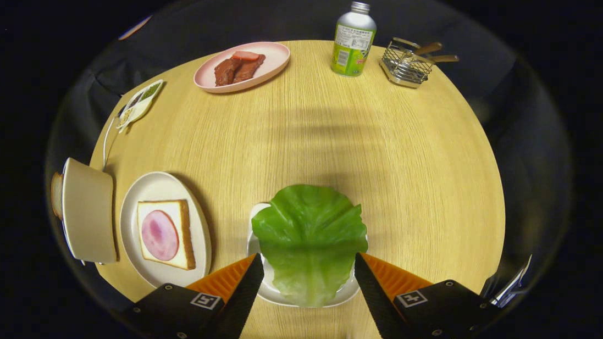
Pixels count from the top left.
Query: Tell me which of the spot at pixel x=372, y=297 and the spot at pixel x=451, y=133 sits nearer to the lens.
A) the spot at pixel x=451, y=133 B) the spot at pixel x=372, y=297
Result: B)
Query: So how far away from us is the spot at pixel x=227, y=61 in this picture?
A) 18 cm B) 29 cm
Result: B)
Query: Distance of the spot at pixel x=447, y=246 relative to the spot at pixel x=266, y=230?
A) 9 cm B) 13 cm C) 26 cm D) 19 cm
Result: C)
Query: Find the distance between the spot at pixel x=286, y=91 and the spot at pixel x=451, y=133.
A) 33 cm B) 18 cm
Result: A)
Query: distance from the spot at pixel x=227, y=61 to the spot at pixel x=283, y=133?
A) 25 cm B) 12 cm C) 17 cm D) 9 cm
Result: A)
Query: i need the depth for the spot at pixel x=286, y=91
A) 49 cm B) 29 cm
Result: B)
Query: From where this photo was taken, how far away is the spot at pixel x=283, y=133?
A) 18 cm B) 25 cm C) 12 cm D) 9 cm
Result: B)
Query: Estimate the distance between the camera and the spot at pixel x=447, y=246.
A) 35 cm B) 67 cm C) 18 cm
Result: C)
